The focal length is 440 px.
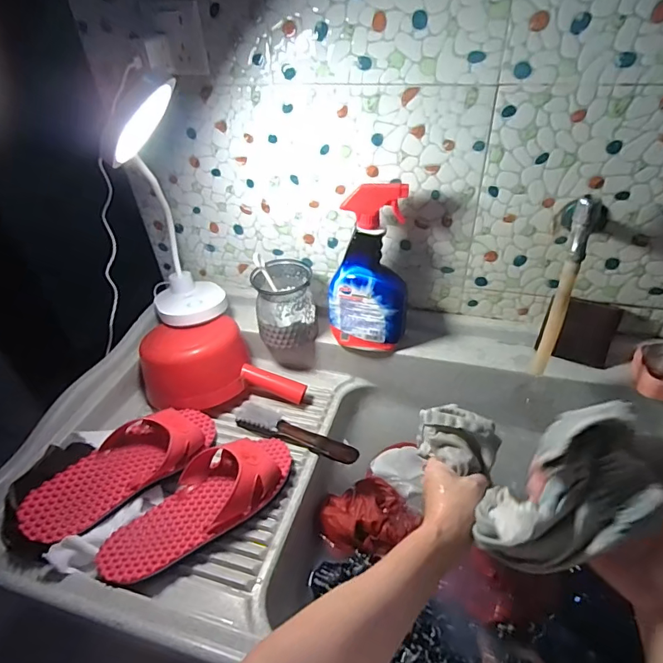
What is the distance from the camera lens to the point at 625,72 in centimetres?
50.2

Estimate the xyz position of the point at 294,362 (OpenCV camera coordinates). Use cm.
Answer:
(-6.9, 5.9, 82.0)

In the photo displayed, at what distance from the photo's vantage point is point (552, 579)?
1.800ft

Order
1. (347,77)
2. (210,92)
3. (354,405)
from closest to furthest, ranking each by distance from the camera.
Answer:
(347,77), (210,92), (354,405)

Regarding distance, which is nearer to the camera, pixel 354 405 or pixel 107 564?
pixel 107 564

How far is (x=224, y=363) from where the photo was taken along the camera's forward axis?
2.369 feet

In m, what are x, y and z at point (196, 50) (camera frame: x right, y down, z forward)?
(-0.187, -0.389, 0.609)

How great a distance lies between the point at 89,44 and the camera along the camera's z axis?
0.638 meters

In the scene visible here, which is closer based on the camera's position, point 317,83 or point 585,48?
point 585,48

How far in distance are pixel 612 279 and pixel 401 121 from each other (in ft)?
1.278

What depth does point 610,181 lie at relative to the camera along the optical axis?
22.69 inches

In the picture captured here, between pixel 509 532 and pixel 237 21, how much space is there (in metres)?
0.670

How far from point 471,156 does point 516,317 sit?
0.287 meters

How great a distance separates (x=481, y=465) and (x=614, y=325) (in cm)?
33.6

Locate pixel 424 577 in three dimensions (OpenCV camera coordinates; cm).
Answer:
(8.8, 23.2, 41.5)

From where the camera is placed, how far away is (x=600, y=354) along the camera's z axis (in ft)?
2.274

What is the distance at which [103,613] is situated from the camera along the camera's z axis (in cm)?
44.9

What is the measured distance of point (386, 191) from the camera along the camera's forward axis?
60.8cm

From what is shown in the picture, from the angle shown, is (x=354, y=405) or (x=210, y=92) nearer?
(x=210, y=92)

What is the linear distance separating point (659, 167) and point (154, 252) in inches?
32.70

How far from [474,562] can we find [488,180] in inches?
20.65

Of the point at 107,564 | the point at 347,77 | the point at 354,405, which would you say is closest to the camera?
the point at 107,564

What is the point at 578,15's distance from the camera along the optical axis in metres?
0.481
